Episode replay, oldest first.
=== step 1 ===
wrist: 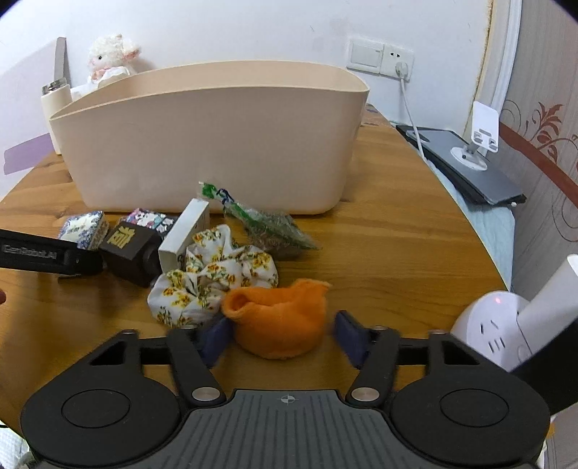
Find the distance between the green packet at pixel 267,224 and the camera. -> 18.0 cm
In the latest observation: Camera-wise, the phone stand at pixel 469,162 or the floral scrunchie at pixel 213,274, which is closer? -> the floral scrunchie
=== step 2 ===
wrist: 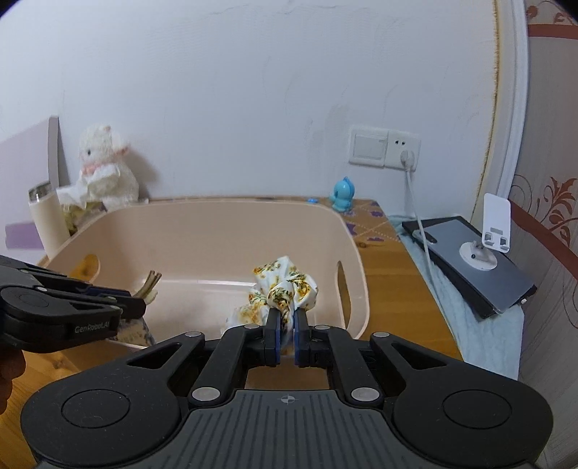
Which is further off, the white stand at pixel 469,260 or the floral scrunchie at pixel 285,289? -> the white stand
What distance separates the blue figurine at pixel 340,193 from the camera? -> 55.8 cm
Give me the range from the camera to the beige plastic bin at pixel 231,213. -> 31.6 cm
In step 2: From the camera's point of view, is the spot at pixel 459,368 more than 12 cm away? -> no
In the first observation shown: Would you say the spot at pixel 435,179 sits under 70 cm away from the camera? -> yes
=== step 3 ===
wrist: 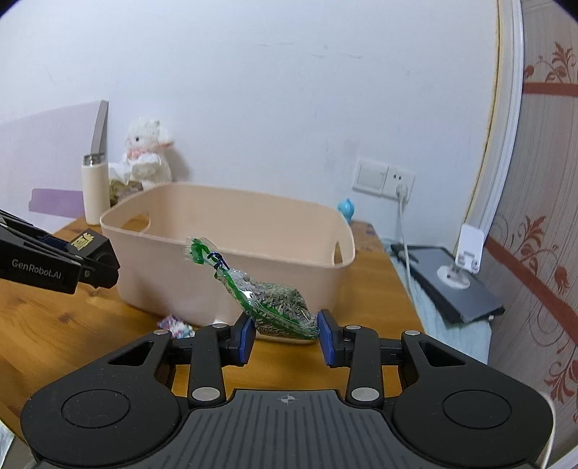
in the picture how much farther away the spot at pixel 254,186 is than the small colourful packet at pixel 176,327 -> 47.7 cm
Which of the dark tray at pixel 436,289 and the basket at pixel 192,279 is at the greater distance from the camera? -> the dark tray
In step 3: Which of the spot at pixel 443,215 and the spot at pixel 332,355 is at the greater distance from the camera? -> the spot at pixel 443,215
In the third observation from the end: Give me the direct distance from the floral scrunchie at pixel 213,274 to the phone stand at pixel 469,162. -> 60.7 cm
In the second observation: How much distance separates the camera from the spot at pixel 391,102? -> 51.8 cm
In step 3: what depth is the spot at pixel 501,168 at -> 61.8 cm
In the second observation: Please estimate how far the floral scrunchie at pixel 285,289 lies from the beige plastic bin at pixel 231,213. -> 19.3 cm
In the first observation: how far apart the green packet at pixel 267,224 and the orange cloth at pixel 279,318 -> 6.4 cm
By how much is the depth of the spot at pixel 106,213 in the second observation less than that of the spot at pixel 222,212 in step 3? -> 15.1 cm
